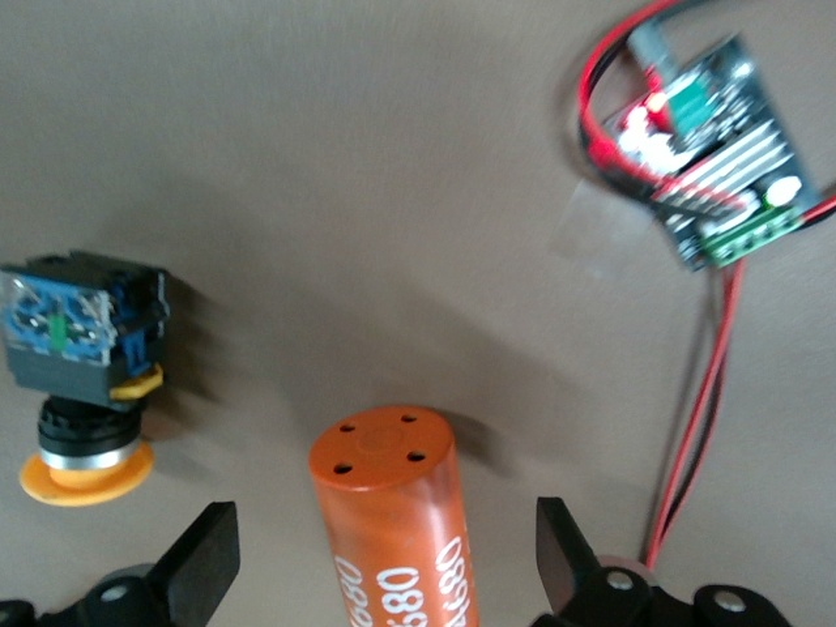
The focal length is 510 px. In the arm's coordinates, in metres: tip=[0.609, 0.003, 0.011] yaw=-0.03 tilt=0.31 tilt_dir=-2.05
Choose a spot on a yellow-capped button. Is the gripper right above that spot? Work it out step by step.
Yellow-capped button: at (81, 372)
Where the gripper would land: (390, 510)
Error right in the picture ≈ -0.093 m
Error up in the picture ≈ 0.048 m
Picture right, in the arm's axes = (cos(yaw), sin(yaw)) = (cos(-0.03), sin(-0.03)) = (1.000, -0.030)
Picture up, in the arm's axes = (-sin(yaw), cos(yaw)) = (0.030, 1.000)
Move = error right × picture right + error up × picture up = -0.093 × (1.000, -0.030) + 0.048 × (0.030, 1.000) = (-0.092, 0.051) m
New position = tip + move = (0.609, 0.003) + (-0.092, 0.051) = (0.517, 0.054) m
Length of the move = √((-0.092)² + 0.051²) = 0.105 m
Lined up (within 0.02 m)? 0.105 ≥ 0.02, so no
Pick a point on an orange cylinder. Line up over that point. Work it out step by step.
Orange cylinder: at (392, 516)
Where the gripper would land: (390, 510)
Error right in the picture ≈ 0.006 m
Error up in the picture ≈ 0.014 m
Picture right, in the arm's axes = (cos(yaw), sin(yaw)) = (cos(-0.03), sin(-0.03)) = (1.000, -0.030)
Picture up, in the arm's axes = (-sin(yaw), cos(yaw)) = (0.030, 1.000)
Move = error right × picture right + error up × picture up = 0.006 × (1.000, -0.030) + 0.014 × (0.030, 1.000) = (0.006, 0.014) m
New position = tip + move = (0.609, 0.003) + (0.006, 0.014) = (0.615, 0.017) m
Length of the move = √(0.006² + 0.014²) = 0.015 m
Already lined up (within 0.02 m)? 0.015 < 0.02, so yes
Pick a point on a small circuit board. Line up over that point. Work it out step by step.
Small circuit board: at (725, 163)
Where the gripper would land: (390, 510)
Error right in the picture ≈ 0.088 m
Error up in the picture ≈ 0.107 m
Picture right, in the arm's axes = (cos(yaw), sin(yaw)) = (cos(-0.03), sin(-0.03)) = (1.000, -0.030)
Picture up, in the arm's axes = (-sin(yaw), cos(yaw)) = (0.030, 1.000)
Move = error right × picture right + error up × picture up = 0.088 × (1.000, -0.030) + 0.107 × (0.030, 1.000) = (0.091, 0.104) m
New position = tip + move = (0.609, 0.003) + (0.091, 0.104) = (0.700, 0.107) m
Length of the move = √(0.091² + 0.104²) = 0.138 m
Already lined up (within 0.02 m)? 0.138 ≥ 0.02, so no
